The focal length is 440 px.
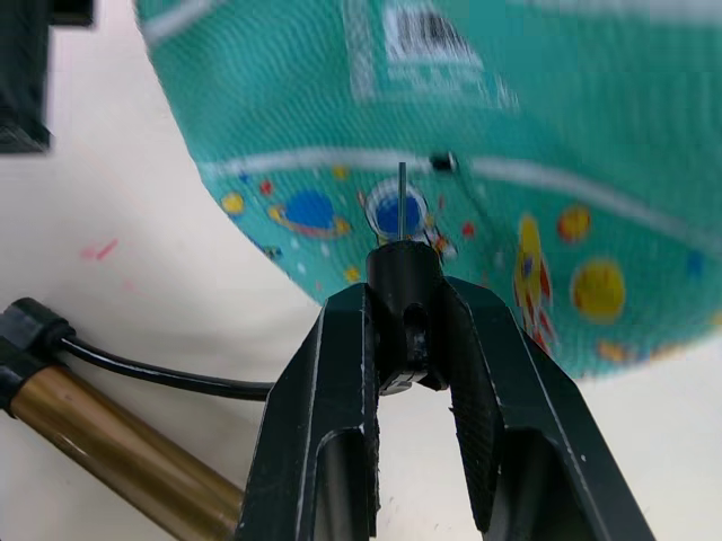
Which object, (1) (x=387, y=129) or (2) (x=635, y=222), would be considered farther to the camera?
(1) (x=387, y=129)

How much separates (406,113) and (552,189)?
1.82 inches

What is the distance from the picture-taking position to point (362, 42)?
11.7cm

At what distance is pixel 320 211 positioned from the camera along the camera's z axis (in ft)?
0.433

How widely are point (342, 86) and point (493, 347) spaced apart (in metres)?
0.087

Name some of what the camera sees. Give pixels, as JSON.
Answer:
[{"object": "ball", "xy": [587, 147]}, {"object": "needle", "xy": [403, 201]}]

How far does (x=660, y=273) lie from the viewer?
0.076 meters

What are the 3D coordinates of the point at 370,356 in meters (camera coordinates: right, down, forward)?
(0.001, 0.015, 0.073)

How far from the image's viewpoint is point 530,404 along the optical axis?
0.062m

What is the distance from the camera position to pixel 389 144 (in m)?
0.128

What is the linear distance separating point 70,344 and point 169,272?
5.4cm

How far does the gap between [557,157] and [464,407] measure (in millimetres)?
56

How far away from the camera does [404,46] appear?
0.376 ft

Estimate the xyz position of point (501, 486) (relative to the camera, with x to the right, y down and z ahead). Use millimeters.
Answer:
(20, 32, 64)

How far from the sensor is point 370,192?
0.434 feet

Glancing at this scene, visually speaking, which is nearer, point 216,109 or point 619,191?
point 619,191

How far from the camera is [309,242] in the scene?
13.4cm

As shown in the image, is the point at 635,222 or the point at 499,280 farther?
the point at 499,280
